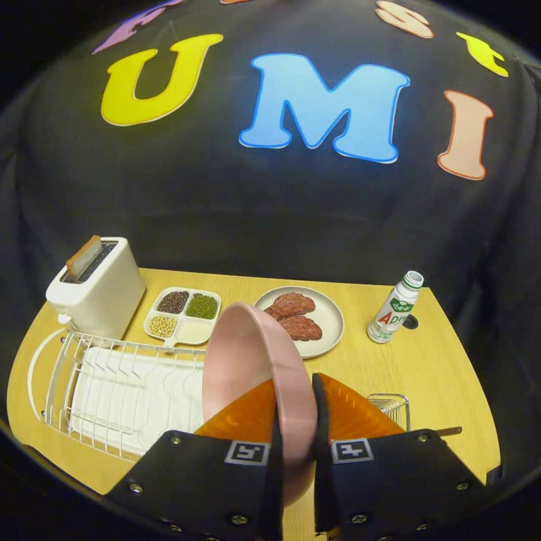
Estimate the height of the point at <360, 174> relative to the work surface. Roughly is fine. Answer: Its height is 33 centimeters.
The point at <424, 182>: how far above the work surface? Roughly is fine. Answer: Its height is 35 centimeters.
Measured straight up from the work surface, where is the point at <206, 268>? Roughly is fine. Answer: Its height is 0 centimeters.
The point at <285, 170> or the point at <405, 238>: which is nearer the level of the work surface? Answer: The point at <405, 238> is lower.
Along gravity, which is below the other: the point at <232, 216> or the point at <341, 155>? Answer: The point at <232, 216> is lower.
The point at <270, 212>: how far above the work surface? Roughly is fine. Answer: It's 19 centimeters up.
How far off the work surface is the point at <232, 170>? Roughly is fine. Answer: It's 30 centimeters up.
